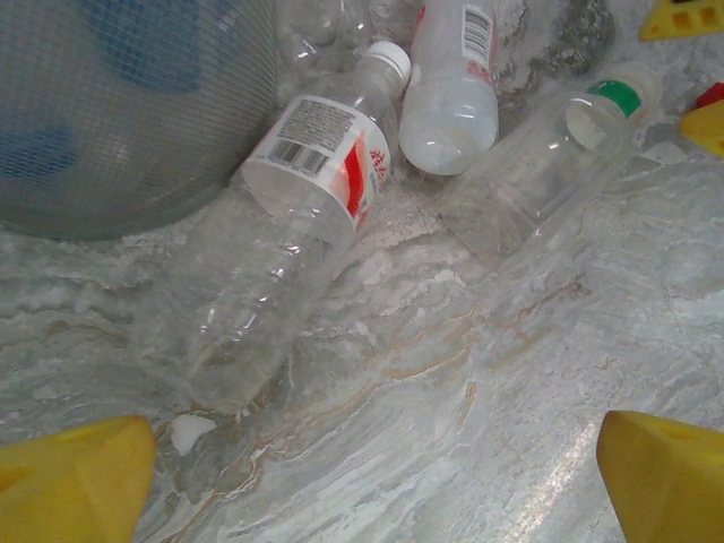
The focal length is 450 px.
* **the red-and-white label at x=353, y=179 distance to camera:** 220 mm
* **closer to viewer the point at x=689, y=268 vs the point at x=496, y=408:** the point at x=496, y=408
* **far object the point at x=103, y=397 vs the point at x=556, y=33:** the point at x=556, y=33
